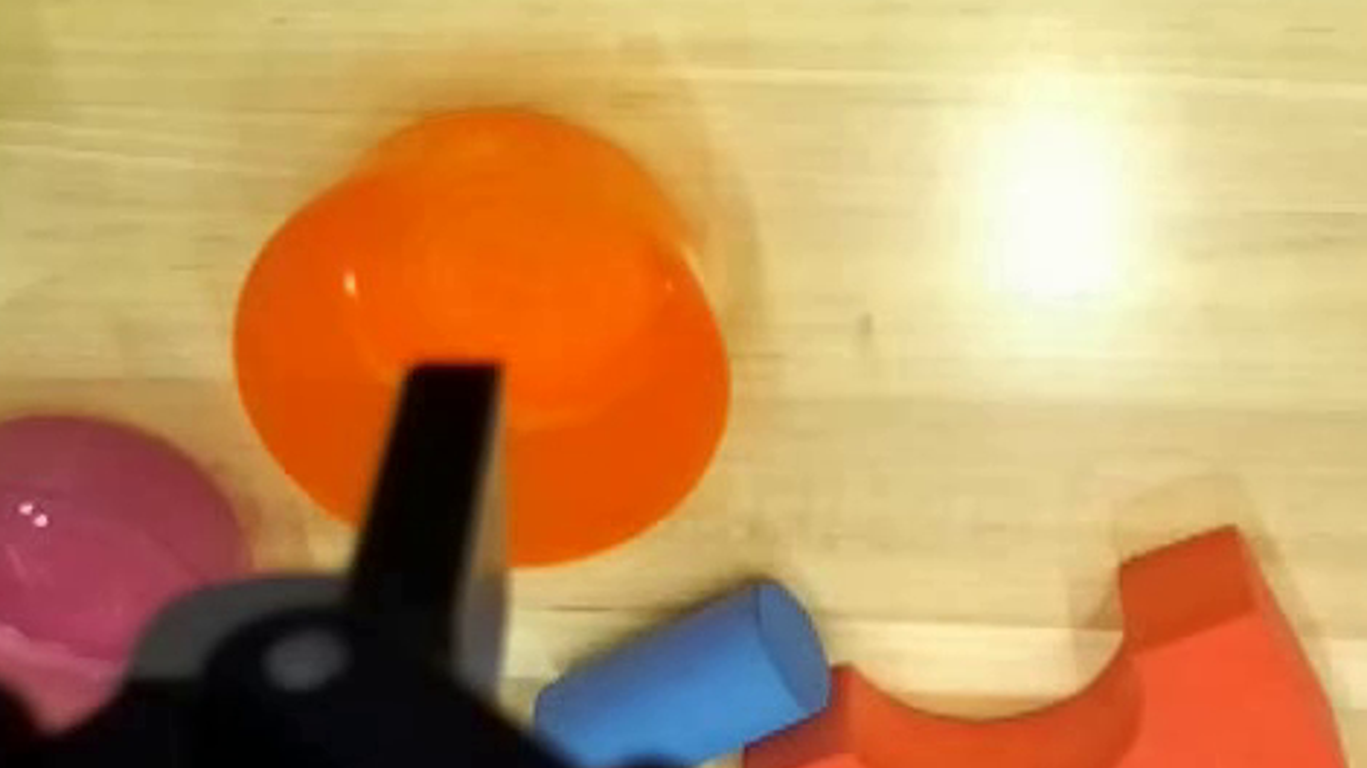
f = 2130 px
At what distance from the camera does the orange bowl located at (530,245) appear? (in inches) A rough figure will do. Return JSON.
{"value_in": 21}

